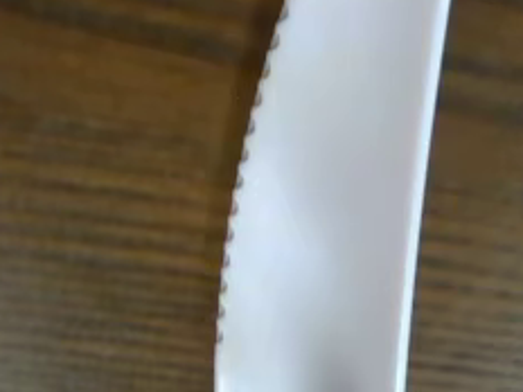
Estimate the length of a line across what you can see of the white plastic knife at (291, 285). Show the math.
Physical size ≈ 2.1 cm
Edges: (224, 279), (410, 297)
Size in pixels = √((410 - 224)² + (297 - 279)²) = 187 px
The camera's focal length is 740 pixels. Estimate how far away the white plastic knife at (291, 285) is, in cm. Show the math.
Distance = focal length × physical size / size in pixels = 740 × 2.1 / 187 = 8.3 cm
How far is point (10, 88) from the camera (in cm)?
7.7
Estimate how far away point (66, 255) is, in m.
0.08
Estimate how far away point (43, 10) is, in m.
0.07
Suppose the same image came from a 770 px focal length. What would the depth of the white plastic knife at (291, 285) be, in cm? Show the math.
Distance = focal length × physical size / size in pixels = 770 × 2.1 / 187 = 8.6 cm
